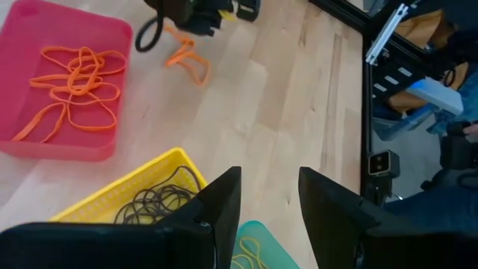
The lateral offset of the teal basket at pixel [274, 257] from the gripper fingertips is 3.1 cm to the right.
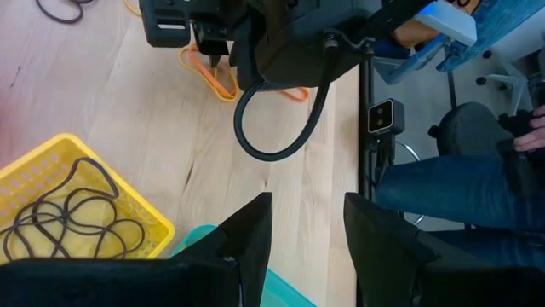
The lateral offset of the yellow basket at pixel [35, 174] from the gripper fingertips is 18.8 cm to the left.
